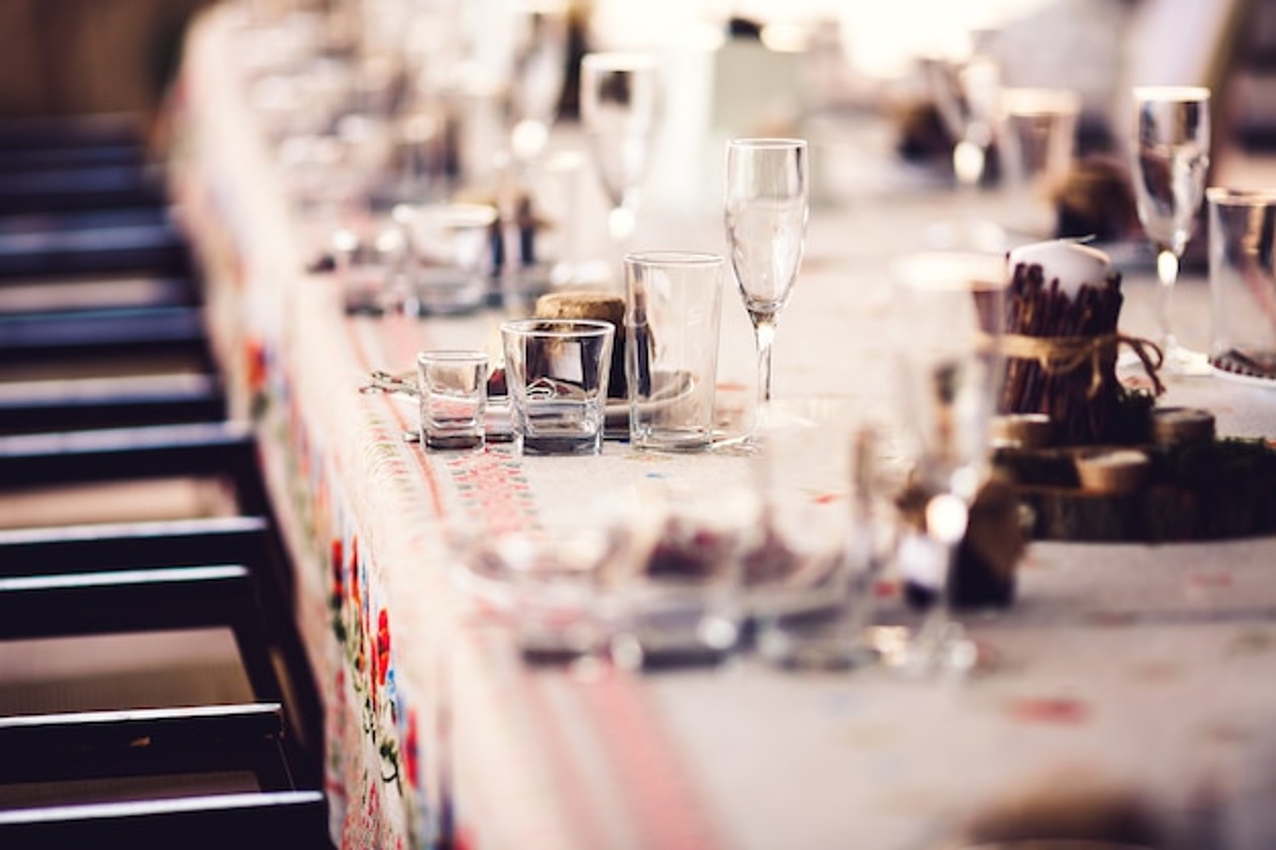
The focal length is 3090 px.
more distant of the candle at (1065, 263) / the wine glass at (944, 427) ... candle
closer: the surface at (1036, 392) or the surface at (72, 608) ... surface at (1036, 392)
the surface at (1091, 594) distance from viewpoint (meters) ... 1.68
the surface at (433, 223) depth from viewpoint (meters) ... 2.52
